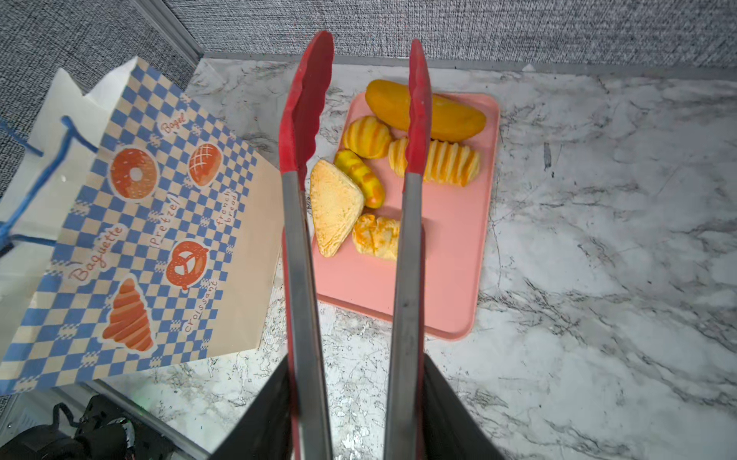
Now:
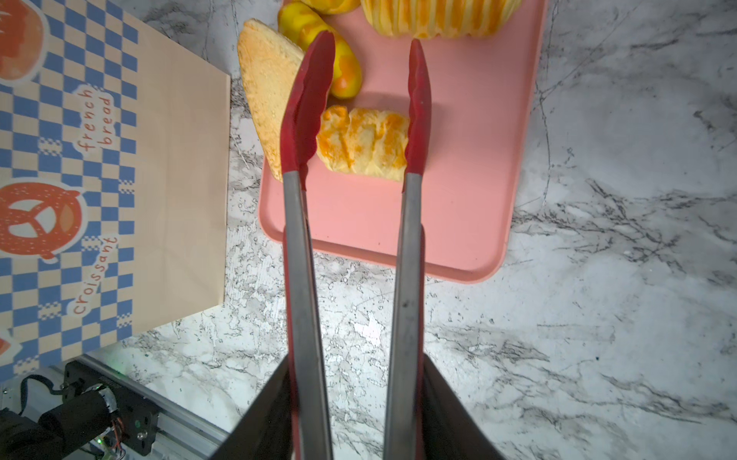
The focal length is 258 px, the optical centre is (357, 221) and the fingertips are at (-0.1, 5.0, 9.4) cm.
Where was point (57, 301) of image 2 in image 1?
[180, 320]
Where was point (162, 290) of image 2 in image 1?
[228, 326]
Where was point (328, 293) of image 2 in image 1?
[347, 343]
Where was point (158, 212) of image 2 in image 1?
[240, 269]
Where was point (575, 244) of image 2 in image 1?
[519, 319]
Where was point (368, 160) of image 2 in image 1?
[387, 249]
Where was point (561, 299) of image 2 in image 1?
[513, 359]
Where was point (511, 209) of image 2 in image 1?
[477, 290]
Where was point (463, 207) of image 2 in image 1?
[447, 286]
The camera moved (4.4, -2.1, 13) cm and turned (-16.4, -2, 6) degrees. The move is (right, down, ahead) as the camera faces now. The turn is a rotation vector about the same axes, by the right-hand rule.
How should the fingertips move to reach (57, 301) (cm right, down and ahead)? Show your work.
In image 1: (180, 320)
Lens distortion: small
Without the rotation = (180, 320) rotated by (16.4, 2, -6) degrees = (211, 256)
Disparity in x = 211 - 57 = 154 px
Pixels from centre = 211 - 357 = -146 px
Depth = (focal length · move right - pixels from centre · move ahead) / disparity = (258 · 4.4 - (-146) · 13) / 154 = (1135.2 - (-1898)) / 154 = 3033.2 / 154 = 19.7 cm
Right of the camera ≈ -23.0 cm
Down from the camera ≈ 5.8 cm
From the fingertips = (right, down, depth) - fingertips = (-23.0, 5.8, 19.7) - (-0.1, 5.0, 9.4) = (-22.9, 0.8, 10.3) cm
If I closed now, would that point be between the fingertips? no
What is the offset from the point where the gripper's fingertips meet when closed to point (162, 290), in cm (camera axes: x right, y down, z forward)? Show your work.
In image 1: (228, 326)
Lens distortion: small
Without the rotation = (228, 326) rotated by (16.4, 2, -6) degrees = (255, 257)
Disparity in x = 255 - 162 = 93 px
Pixels from centre = 255 - 357 = -102 px
Depth = (focal length · move right - pixels from centre · move ahead) / disparity = (258 · 4.4 - (-102) · 13) / 93 = (1135.2 - (-1326)) / 93 = 2461.2 / 93 = 26.5 cm
Right of the camera ≈ -20.0 cm
Down from the camera ≈ 6.7 cm
From the fingertips = (right, down, depth) - fingertips = (-20.0, 6.7, 26.5) - (-0.1, 5.0, 9.4) = (-19.9, 1.7, 17.1) cm
If I closed now, would that point be between the fingertips? no
